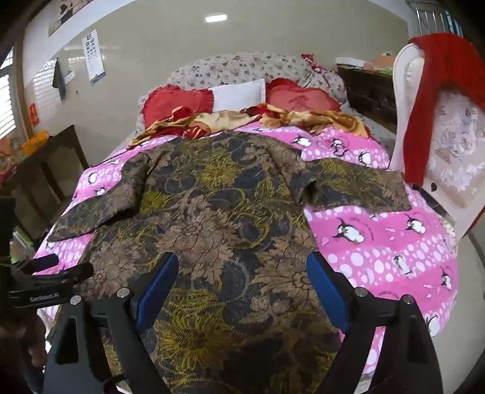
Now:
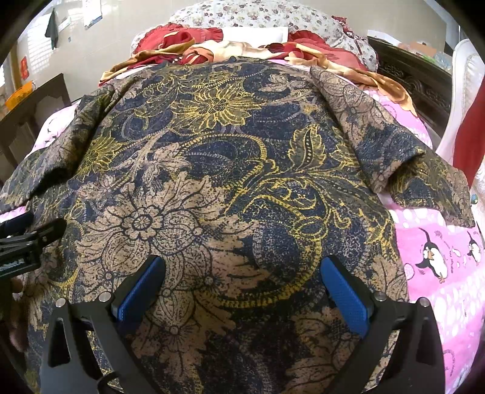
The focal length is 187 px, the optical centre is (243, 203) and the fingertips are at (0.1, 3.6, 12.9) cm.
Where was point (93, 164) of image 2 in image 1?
[152, 207]
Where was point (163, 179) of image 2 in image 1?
[198, 211]
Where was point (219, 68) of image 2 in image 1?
[216, 145]
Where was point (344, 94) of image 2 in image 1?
[281, 156]
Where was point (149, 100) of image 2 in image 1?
[177, 168]
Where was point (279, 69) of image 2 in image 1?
[250, 141]
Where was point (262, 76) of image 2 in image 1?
[241, 149]
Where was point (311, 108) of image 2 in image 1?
[268, 166]
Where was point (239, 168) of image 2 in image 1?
[233, 204]
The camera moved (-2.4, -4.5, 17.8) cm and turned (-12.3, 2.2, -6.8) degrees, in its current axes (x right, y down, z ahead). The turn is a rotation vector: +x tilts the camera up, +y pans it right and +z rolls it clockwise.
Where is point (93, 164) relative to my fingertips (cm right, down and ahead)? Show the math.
Match in image 1: (152, 207)
Lens distortion: too large to triangulate
Estimated depth: about 16.2 cm
Right of the camera: about -17.4 cm
Down from the camera: about -4.5 cm
Offset = (right, down, depth) - fingertips = (-17.4, -4.5, 16.2) - (0.1, 3.6, 12.9) = (-17.5, -8.1, 3.3) cm
Between the fingers? no
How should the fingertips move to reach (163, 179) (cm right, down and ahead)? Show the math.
Match in image 1: (198, 211)
Lens distortion: too large to triangulate
Estimated depth: about 14.0 cm
Right of the camera: about -6.4 cm
Down from the camera: about -1.9 cm
Offset = (right, down, depth) - fingertips = (-6.4, -1.9, 14.0) - (0.1, 3.6, 12.9) = (-6.5, -5.5, 1.1) cm
Between the fingers? no
